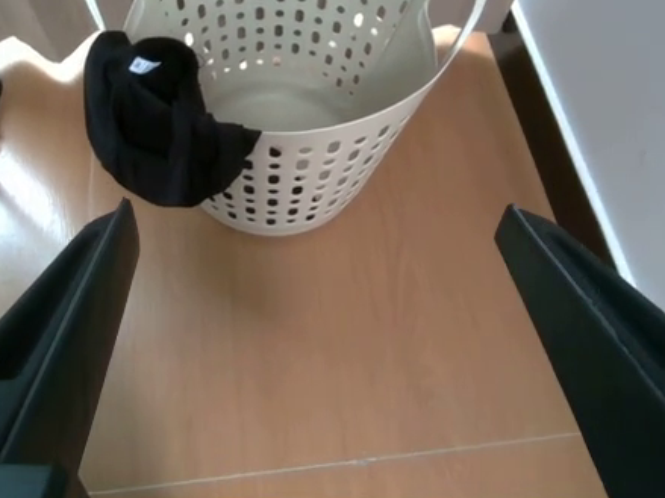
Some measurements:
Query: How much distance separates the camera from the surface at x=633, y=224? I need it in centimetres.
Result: 77.6 cm
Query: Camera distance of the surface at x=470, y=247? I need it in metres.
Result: 0.874 m
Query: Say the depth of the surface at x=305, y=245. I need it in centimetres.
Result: 82.0 cm
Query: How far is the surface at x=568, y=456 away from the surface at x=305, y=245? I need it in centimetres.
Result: 50.4 cm
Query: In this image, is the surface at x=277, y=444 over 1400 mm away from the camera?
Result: No
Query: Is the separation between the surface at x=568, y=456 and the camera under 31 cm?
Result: No
